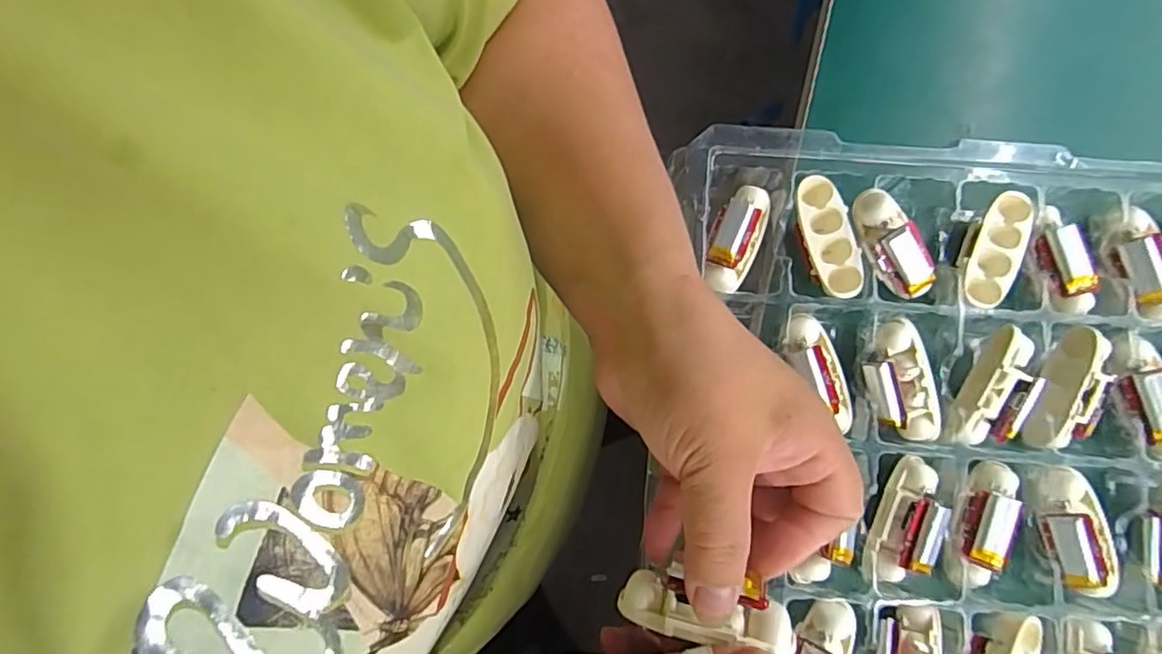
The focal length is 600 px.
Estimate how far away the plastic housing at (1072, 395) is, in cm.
30.5
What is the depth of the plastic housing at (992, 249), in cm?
31.5
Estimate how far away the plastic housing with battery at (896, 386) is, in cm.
30.5
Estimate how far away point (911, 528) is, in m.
0.29
